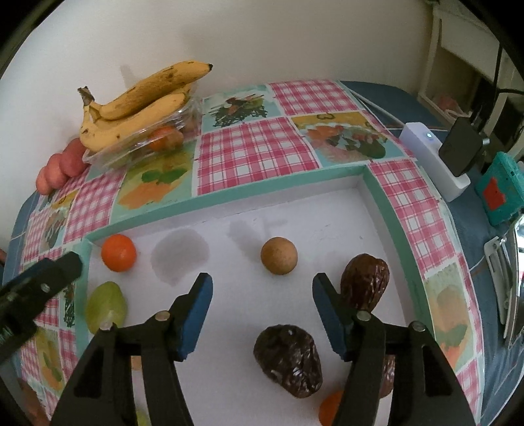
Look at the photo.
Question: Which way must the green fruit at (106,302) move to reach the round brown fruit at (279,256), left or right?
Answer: Right

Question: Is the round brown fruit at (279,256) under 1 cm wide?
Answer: No

